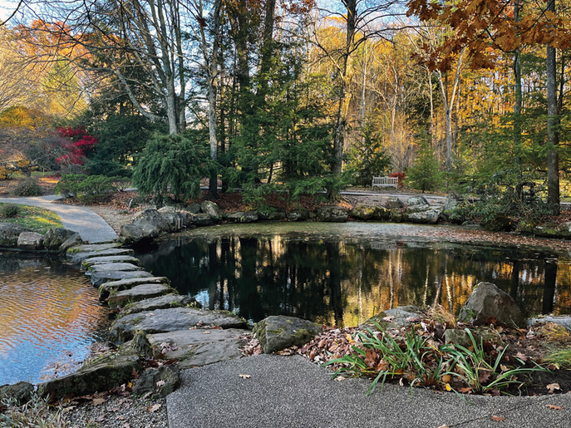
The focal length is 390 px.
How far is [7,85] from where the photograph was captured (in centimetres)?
2135

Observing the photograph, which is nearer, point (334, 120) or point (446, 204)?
point (446, 204)

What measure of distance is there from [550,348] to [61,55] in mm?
16986

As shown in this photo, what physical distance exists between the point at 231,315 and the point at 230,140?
45.3 ft

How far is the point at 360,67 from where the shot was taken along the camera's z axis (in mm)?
29470

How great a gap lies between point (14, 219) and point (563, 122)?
16066 millimetres

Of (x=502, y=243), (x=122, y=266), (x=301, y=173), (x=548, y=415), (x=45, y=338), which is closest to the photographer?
(x=548, y=415)

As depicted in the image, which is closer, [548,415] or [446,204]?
[548,415]

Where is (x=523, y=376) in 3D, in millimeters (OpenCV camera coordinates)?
(1812, 1234, 3055)

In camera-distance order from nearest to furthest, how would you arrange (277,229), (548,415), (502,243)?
1. (548,415)
2. (502,243)
3. (277,229)

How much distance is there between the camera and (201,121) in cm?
1849

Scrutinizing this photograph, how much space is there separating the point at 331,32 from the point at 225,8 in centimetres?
1415

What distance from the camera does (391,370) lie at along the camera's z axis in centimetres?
304

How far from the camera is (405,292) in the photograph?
6.79 m

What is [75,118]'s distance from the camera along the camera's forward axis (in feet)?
66.4

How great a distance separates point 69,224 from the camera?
11050 mm

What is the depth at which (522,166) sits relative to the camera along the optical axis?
12962 mm

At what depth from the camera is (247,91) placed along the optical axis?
16672 mm

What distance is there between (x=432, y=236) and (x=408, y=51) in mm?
20079

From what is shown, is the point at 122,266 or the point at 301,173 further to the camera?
the point at 301,173

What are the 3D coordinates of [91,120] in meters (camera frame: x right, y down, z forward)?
(-9.77, -4.70, 19.65)

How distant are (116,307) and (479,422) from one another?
4787mm

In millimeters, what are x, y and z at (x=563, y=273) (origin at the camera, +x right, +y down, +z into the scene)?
(5467, 1157, 7864)
